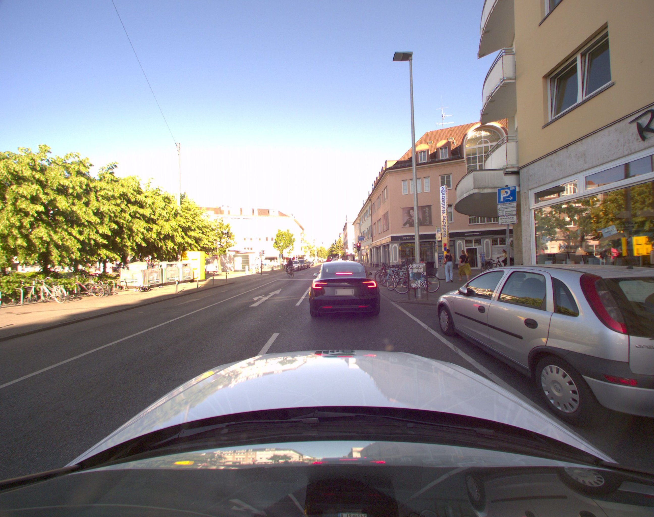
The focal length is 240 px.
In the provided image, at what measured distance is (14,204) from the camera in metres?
9.50

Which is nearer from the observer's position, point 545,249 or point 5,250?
point 545,249

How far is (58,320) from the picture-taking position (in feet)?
23.8

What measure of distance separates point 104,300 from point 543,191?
58.7 feet

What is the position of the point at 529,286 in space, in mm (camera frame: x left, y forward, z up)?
(-2317, 2868, -335)

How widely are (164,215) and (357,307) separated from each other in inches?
643

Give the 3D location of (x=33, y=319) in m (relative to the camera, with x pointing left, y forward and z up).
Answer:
(9.20, 7.54, -1.89)

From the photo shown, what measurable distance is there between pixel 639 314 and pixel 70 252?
16985 mm

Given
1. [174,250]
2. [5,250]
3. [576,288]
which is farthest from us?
[174,250]

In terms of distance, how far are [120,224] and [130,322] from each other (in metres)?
10.3

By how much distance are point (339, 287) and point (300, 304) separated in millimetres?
2943

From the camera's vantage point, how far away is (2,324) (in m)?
7.02

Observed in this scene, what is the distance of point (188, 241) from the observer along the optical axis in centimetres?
1908

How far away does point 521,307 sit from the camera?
2.83 metres

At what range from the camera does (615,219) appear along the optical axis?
1214cm

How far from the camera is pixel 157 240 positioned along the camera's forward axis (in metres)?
16.5

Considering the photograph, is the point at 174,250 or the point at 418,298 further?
the point at 174,250

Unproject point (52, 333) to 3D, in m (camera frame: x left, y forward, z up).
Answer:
(6.91, 6.06, -1.87)

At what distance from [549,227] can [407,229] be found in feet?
61.2

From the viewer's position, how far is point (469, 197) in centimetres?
944

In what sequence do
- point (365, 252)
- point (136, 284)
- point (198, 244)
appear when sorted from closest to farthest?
1. point (136, 284)
2. point (198, 244)
3. point (365, 252)

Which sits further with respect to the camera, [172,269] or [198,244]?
[198,244]

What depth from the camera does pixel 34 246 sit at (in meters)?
10.2
